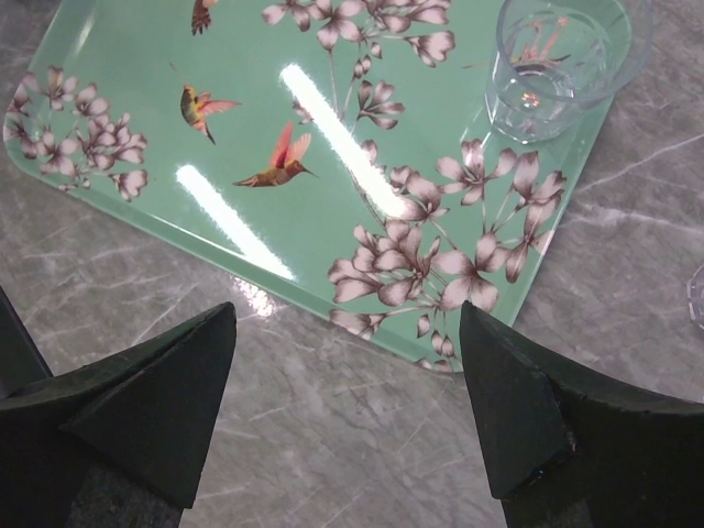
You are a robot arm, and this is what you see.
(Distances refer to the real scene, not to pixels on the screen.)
1. Please determine how far apart the spot at pixel x=683, y=228 and the spot at pixel x=48, y=242 are. No need to be exact.
0.51 m
2. Compute the norm of the vector from the spot at pixel x=298, y=501 to the spot at pixel x=620, y=97. No need to be exact.
0.39 m
3. what is distance of the spot at pixel x=620, y=97 to the camera
No need to be exact.
0.32 m
4. Depth of the spot at pixel x=138, y=174 from the viewer? No need to be exact.
0.36 m
5. The spot at pixel x=48, y=242 and the spot at pixel x=683, y=228: which is further from the camera?
the spot at pixel x=48, y=242
6. What's the depth to the spot at pixel x=376, y=268? No need to be exact.
0.33 m
7. Using depth, how far is the spot at pixel x=376, y=268 from the spot at pixel x=329, y=230? No need to be exact.
0.05 m
8. Estimate how far from the lens the spot at pixel x=329, y=230 is. No need to be exact.
0.34 m
